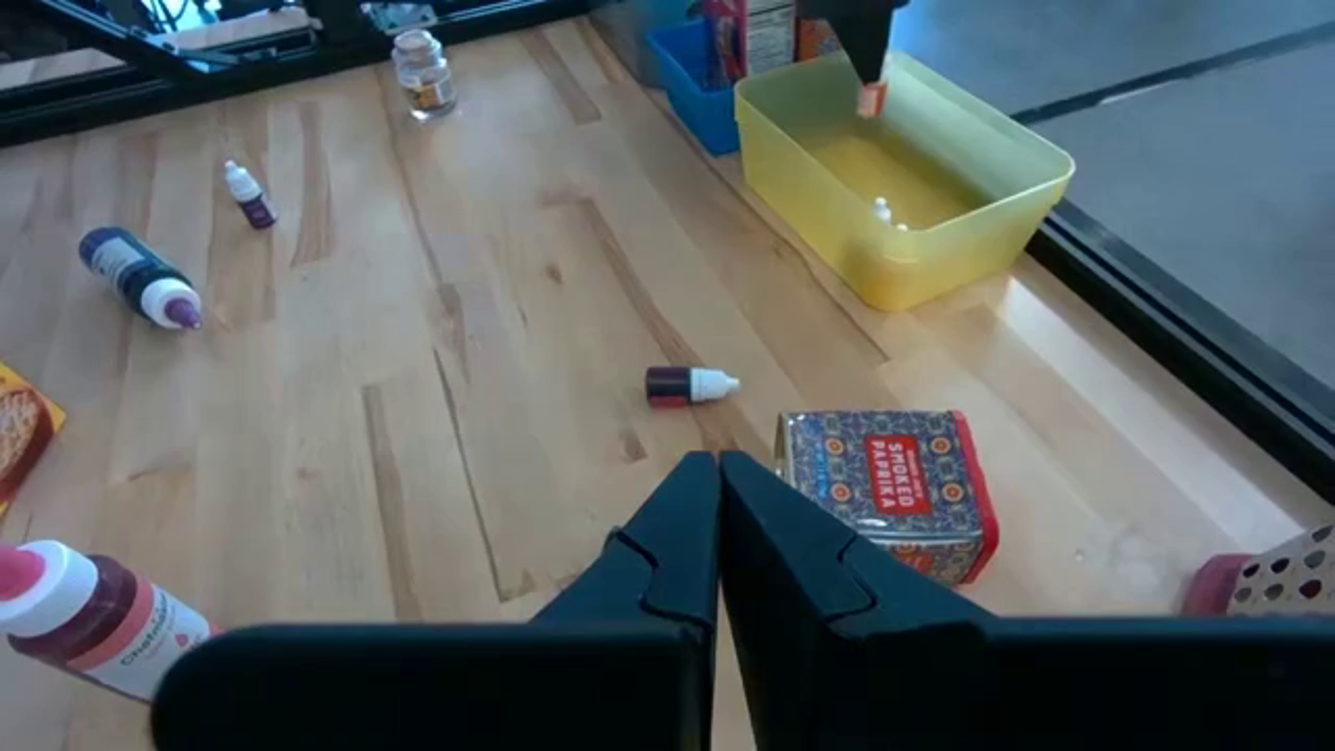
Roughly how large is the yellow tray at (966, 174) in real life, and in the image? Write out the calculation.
Physical size ~ 20.8 cm
Opposite edges: (737, 87), (1014, 256)
Size in the image = sqrt((1014 - 737)**2 + (256 - 87)**2) = 324 px
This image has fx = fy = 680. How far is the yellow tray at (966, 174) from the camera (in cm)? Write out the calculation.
Distance from the camera = focal length * physical size / size in the image = 680 * 20.8 / 324 = 43.7 cm
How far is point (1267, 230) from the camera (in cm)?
162.4
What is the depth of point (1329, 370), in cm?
134.5
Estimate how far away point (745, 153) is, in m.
0.467
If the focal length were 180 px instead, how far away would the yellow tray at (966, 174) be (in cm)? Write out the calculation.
Distance from the camera = focal length * physical size / size in the image = 180 * 20.8 / 324 = 11.6 cm
